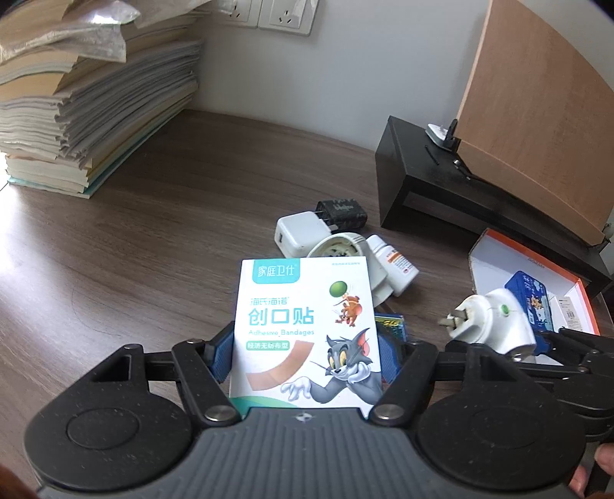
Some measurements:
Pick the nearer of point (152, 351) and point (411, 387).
point (411, 387)

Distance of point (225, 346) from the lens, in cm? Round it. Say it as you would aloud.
eleven centimetres

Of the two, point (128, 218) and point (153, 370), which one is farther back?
point (128, 218)

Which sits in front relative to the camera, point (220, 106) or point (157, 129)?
point (157, 129)

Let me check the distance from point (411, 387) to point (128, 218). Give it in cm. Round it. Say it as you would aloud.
twenty-nine centimetres

